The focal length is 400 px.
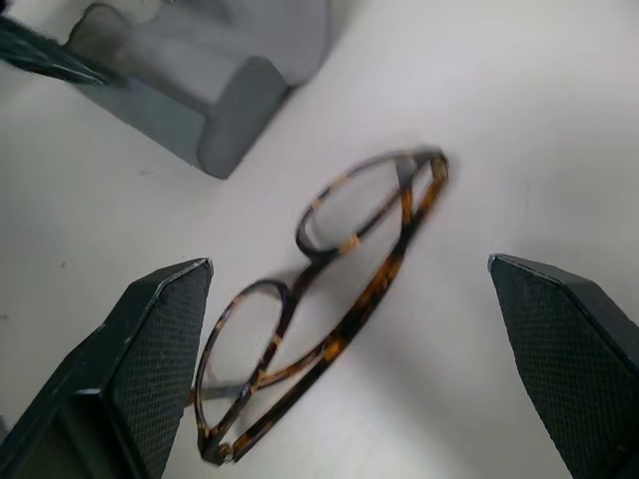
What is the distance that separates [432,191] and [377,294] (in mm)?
43

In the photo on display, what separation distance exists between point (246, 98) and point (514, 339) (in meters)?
0.14

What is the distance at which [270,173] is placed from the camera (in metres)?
0.18

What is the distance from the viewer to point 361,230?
0.15 metres

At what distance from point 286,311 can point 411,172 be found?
2.79 inches

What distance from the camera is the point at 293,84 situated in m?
0.19

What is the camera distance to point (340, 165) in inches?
6.44

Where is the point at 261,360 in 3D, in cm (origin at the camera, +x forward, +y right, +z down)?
(14.4, -2.0, 4.4)

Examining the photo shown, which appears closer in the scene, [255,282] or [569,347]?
[569,347]

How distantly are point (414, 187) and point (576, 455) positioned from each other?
98 millimetres

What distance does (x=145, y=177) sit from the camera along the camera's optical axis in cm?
20.2

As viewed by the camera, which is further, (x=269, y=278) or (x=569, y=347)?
(x=269, y=278)

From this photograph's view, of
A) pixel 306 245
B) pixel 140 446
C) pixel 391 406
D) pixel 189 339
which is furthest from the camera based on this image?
pixel 306 245

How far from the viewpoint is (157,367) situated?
0.223 feet

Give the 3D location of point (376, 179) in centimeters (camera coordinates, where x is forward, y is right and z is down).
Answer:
(15.4, 2.4, -2.4)

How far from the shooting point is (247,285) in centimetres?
15.8

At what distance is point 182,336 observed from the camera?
0.263ft

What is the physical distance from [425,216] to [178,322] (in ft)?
0.31

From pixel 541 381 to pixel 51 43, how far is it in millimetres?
219

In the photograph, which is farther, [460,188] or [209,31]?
[209,31]

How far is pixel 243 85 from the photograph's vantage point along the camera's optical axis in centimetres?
17.0

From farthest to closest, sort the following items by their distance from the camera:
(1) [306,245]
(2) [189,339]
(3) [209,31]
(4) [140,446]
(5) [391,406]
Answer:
1. (3) [209,31]
2. (1) [306,245]
3. (5) [391,406]
4. (2) [189,339]
5. (4) [140,446]

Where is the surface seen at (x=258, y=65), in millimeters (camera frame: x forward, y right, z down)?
(171, -26, -76)
